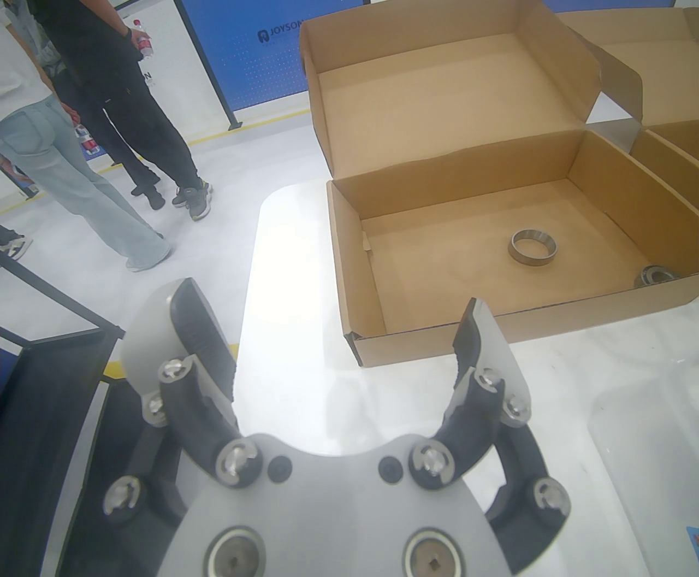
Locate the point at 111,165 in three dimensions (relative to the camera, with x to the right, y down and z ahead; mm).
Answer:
(-2459, -1323, 2669)

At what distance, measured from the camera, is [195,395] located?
72 mm

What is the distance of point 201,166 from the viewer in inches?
89.39

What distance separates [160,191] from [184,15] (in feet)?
4.72

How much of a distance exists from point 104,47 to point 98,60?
0.07 metres

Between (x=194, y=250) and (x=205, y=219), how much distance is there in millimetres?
295

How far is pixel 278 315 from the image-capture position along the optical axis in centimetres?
30.3

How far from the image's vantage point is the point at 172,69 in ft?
7.25

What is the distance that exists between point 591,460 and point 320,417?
20.6cm

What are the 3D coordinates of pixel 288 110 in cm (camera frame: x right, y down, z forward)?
(-50.8, -176.0, 253.4)

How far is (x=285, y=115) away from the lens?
2545 mm

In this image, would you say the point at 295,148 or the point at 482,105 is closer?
the point at 482,105

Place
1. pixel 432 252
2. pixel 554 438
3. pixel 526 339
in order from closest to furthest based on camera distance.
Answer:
pixel 554 438 → pixel 526 339 → pixel 432 252

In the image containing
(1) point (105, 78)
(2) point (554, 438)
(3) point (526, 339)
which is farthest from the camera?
(1) point (105, 78)

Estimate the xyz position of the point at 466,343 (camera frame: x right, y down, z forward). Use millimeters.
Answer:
(52, 23, 107)

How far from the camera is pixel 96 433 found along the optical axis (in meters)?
0.96

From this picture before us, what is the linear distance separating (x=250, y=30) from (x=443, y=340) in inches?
116.71

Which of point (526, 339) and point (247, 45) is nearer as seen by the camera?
point (526, 339)

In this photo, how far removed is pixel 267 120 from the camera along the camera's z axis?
8.447 ft

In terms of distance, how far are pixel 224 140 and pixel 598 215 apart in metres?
2.98

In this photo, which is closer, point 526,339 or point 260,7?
point 526,339

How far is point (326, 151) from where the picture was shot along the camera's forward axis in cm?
31.2

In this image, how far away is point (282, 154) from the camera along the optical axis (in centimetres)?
208.7
